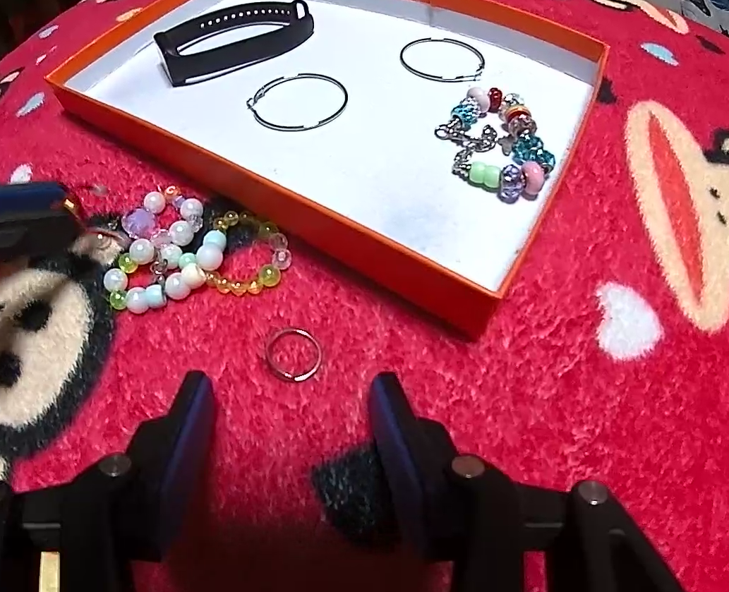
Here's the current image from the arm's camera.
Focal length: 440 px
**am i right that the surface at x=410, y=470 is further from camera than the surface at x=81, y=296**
nope

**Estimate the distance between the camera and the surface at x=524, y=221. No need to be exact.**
6in

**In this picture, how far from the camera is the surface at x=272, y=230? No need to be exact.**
6in

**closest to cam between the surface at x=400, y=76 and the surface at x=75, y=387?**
the surface at x=75, y=387

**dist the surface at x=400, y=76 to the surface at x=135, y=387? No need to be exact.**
8in

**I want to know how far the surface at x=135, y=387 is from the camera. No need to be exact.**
5in

